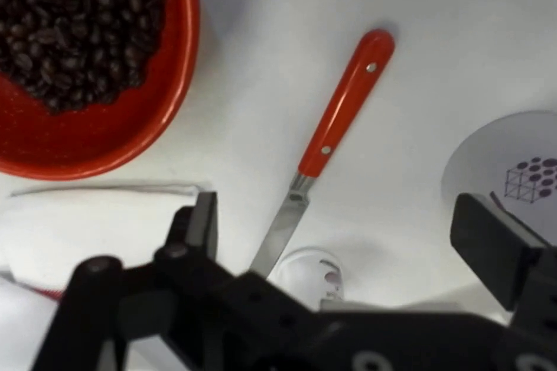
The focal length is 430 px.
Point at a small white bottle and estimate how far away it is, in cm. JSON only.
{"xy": [310, 276], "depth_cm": 30.2}
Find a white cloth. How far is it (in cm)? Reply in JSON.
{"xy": [97, 224], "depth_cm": 28.9}
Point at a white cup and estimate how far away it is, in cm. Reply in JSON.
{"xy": [540, 176], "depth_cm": 19.8}
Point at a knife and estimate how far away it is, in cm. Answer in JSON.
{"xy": [343, 111], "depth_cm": 23.4}
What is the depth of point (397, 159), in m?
0.255
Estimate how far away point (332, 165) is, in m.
0.261
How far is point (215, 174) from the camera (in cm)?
27.1
